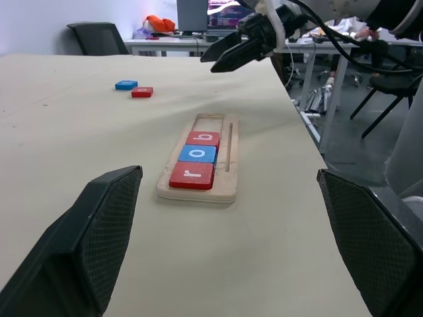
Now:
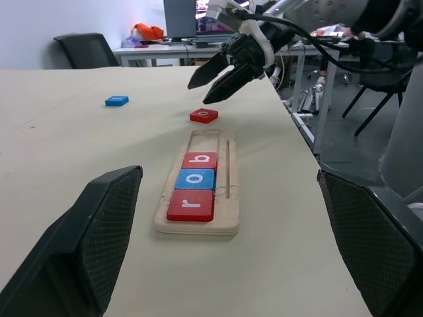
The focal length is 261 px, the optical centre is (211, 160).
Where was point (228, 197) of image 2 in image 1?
[227, 171]
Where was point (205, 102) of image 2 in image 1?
moved
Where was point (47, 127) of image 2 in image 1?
[58, 105]
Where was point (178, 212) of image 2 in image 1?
[180, 180]
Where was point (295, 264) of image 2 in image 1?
[287, 230]
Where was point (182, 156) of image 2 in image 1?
[187, 134]
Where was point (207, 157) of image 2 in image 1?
[210, 136]
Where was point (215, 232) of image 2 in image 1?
[214, 199]
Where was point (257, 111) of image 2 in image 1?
[262, 99]
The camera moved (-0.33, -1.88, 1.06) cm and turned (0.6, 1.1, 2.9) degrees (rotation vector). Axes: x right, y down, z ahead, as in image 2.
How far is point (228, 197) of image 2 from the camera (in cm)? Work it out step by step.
Match in image 1: (227, 171)
Lens distortion: small
Corrected for the turn = (227, 171) rotated by (-0.6, -1.1, -2.9) degrees = (223, 173)
Parallax in y = 173 - 197 = -24 px
Pixels from centre = 173 - 160 = 13 px
Depth = (focal length * move down - pixels from centre * move ahead) / parallax = (261 * (-1.88) - 13 * 1.06) / (-24) = (-490.68 - 13.78) / (-24) = -504.46 / (-24) = 21.0 cm
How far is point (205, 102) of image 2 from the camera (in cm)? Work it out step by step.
Match in image 1: it moved, so can't triangulate
Depth by eye ~ 37.8 cm
